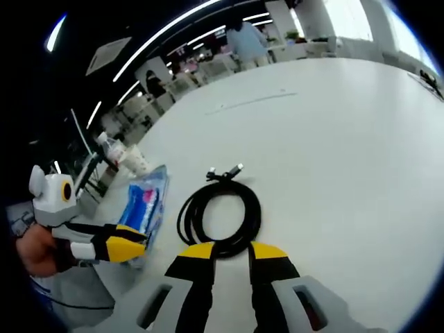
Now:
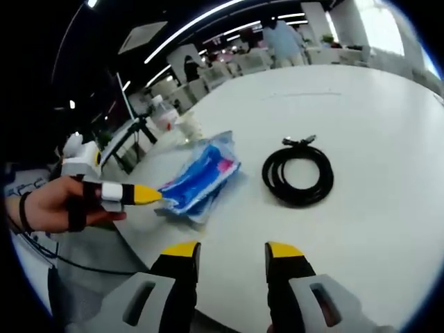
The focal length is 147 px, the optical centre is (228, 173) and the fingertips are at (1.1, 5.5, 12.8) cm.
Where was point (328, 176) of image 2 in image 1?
[254, 218]
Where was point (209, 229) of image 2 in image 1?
[148, 271]
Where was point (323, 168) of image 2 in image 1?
[248, 209]
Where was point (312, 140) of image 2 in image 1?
[237, 171]
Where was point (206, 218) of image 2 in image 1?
[143, 261]
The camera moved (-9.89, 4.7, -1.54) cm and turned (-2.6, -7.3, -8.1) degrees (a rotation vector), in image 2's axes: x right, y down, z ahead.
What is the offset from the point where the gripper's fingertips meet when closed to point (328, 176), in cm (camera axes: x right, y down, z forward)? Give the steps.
Match in image 1: (254, 218)
Lens distortion: too large to triangulate
Depth ~ 16.9 cm
Right of the camera ~ 13.8 cm
Down from the camera ~ 0.4 cm
Offset = (right, down, depth) - fingertips = (13.8, 0.4, 16.9) - (1.1, 5.5, 12.8) = (12.7, -5.1, 4.1) cm
If I closed now, would that point be between the fingertips? no
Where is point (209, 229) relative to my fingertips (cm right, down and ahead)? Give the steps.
Match in image 1: (148, 271)
Lens distortion: too large to triangulate
Depth ~ 20.4 cm
Right of the camera ~ -2.8 cm
Down from the camera ~ 8.3 cm
Offset = (right, down, depth) - fingertips = (-2.8, 8.3, 20.4) - (1.1, 5.5, 12.8) = (-3.9, 2.8, 7.6) cm
If I closed now, would that point be between the fingertips? no
